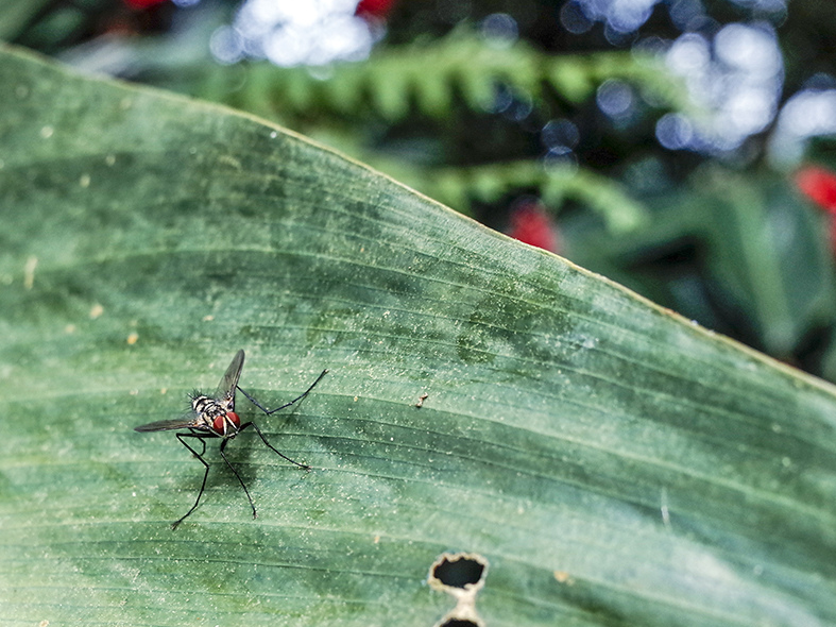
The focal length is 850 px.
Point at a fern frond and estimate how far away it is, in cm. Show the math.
Location: (444, 80)
Edges: (212, 86), (666, 70)
Apparent size = sqrt((666 - 212)^2 + (86 - 70)^2) = 454 px
Actual size ≈ 16.9 cm
Depth = focal length * actual size / apparent size = 850 * 16.9 / 454 = 31.6 cm
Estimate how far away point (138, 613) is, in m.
0.140
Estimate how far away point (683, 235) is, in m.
0.372
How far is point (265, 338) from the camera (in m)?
0.151
